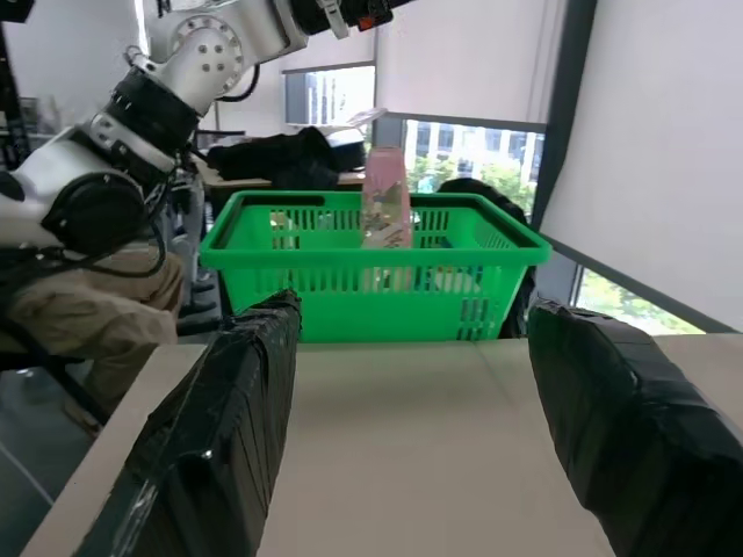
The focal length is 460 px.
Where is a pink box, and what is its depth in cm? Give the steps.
Position in the image: (386, 200)
Endpoints: (362, 197), (409, 197)
Size in the image = 409 - 362 = 47 px
True size ≈ 6.5 cm
Distance from the camera = focal length · true size / size in the image = 460 · 6.5 / 47 = 63.6 cm
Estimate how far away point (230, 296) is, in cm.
52.2
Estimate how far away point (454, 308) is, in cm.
57.0
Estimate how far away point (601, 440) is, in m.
0.069
